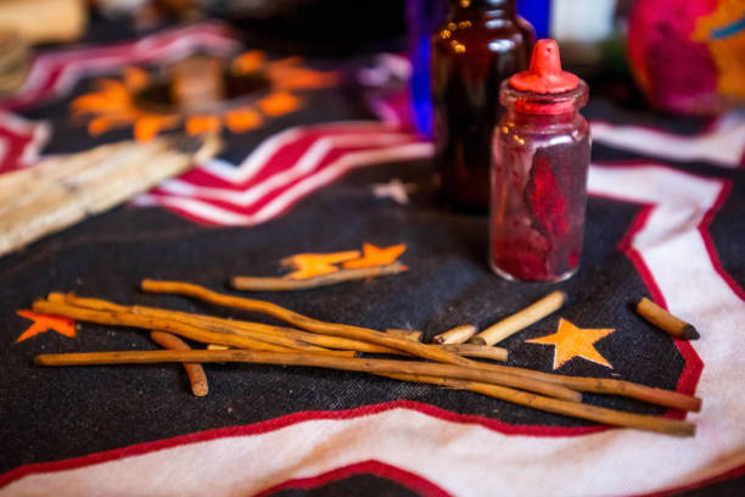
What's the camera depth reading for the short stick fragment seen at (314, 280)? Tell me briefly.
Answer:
It's about 34.6 cm away.
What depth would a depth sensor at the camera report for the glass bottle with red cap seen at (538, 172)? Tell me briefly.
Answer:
Close to 32.5 cm.
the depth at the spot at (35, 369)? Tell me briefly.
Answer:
Around 31.9 cm.
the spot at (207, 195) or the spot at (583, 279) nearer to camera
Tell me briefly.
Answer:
The spot at (583, 279) is nearer.
